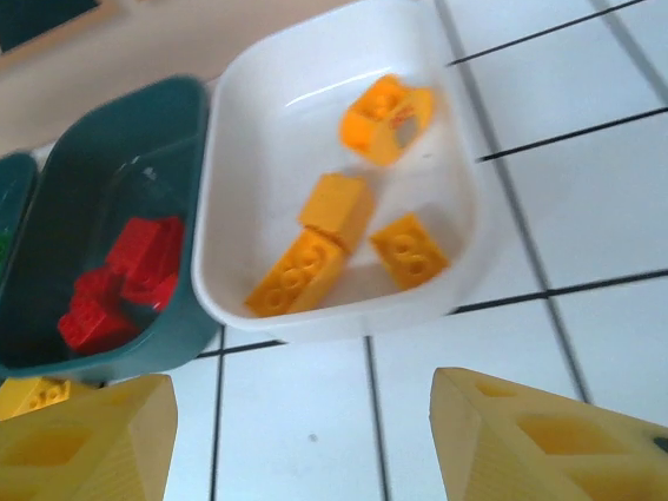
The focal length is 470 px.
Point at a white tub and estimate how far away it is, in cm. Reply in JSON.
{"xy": [284, 93], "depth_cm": 39.2}
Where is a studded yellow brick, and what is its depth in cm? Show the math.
Position in the image: (308, 270)
Edge pixels: (277, 263), (321, 299)
Apparent size = √((321 − 277)² + (299 − 263)²) = 57 px
Physical size ≈ 3.6 cm
Depth = focal length × physical size ÷ apparent size = 470 × 3.6 ÷ 57 = 29.7 cm
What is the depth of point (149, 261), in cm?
33.4
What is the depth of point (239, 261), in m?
0.308
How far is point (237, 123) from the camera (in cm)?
36.1
